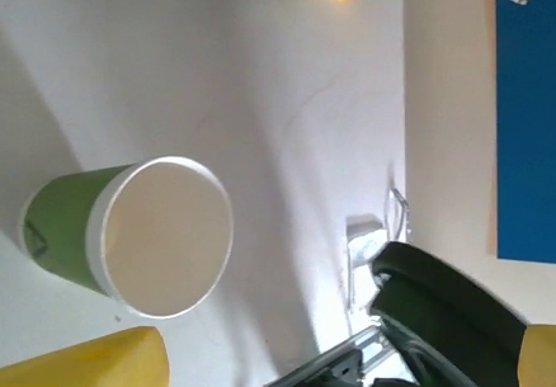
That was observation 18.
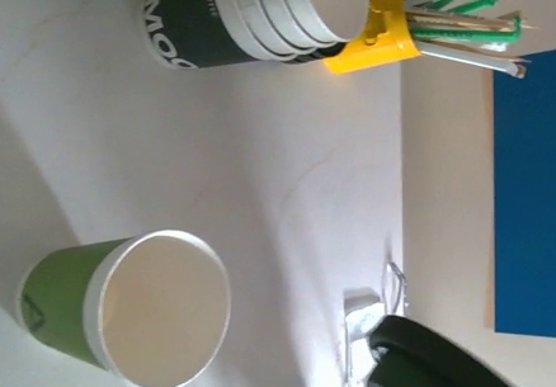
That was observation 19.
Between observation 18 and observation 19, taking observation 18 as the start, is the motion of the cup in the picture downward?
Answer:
yes
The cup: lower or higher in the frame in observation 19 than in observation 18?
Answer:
lower
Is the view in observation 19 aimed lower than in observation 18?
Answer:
no
